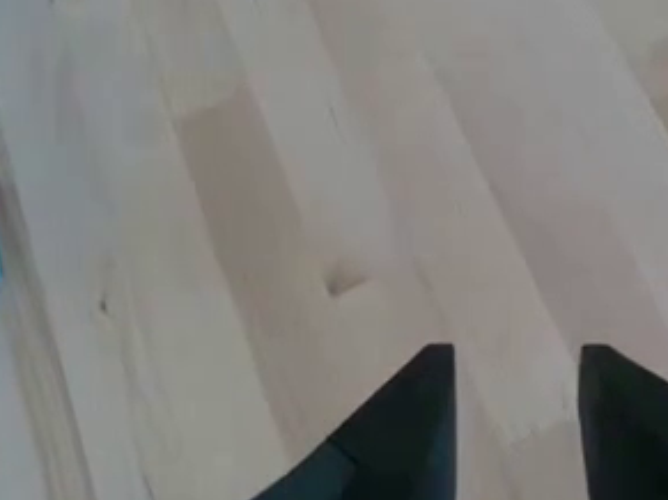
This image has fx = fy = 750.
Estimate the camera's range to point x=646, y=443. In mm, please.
That's 74mm.
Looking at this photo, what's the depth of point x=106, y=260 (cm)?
41.3cm from the camera.
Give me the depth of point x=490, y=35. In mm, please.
Roughly 395mm.
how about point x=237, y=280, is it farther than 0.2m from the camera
yes
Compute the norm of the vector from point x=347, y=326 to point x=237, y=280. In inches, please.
Straight line: 2.5in.
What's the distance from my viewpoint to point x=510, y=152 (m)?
Roughly 0.373m from the viewpoint.
